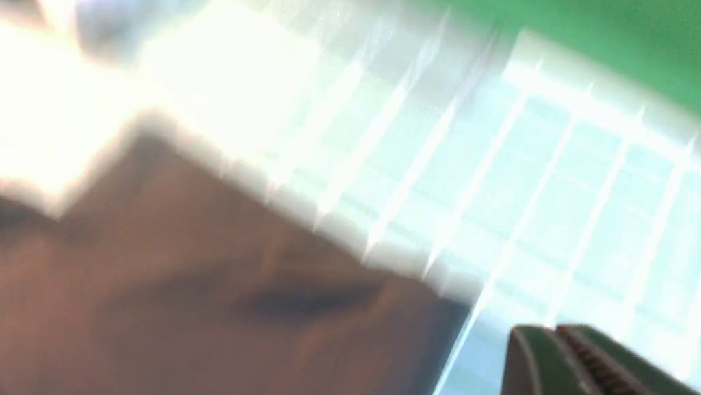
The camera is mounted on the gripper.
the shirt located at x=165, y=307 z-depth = 43.8 cm.
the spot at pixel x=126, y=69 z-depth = 55.4 cm.
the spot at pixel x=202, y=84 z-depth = 55.0 cm.
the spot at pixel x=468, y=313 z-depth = 45.6 cm.
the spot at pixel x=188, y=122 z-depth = 52.7 cm.
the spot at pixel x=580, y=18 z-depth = 58.6 cm.
